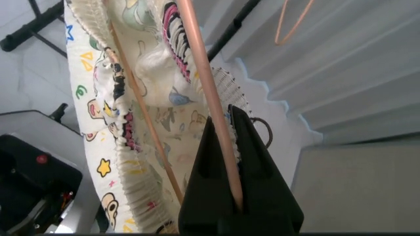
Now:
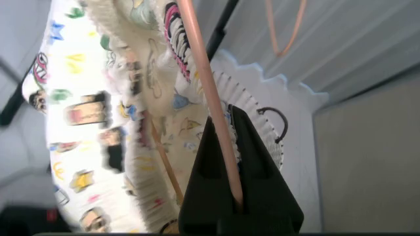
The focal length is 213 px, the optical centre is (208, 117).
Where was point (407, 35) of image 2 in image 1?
[412, 102]
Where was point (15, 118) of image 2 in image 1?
[19, 47]
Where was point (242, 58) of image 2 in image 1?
[253, 72]
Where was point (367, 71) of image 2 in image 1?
[365, 125]
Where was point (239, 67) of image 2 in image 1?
[249, 79]
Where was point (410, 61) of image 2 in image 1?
[408, 128]
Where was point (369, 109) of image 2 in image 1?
[356, 159]
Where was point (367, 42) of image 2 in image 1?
[374, 97]
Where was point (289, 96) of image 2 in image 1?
[286, 124]
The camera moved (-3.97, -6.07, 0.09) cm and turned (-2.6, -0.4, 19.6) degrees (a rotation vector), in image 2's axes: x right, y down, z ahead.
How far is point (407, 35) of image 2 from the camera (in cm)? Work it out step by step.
Same point in image 1: (412, 102)
Lens distortion: too large to triangulate
Estimated depth ≈ 102.5 cm
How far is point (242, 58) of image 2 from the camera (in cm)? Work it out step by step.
Same point in image 1: (253, 72)
Lens distortion: small
Without the rotation = (253, 72) rotated by (2.6, 0.4, -19.6) degrees = (235, 49)
Shift in y = 49 - 58 = -9 px, too small to triangulate
Estimated depth ≈ 137.4 cm
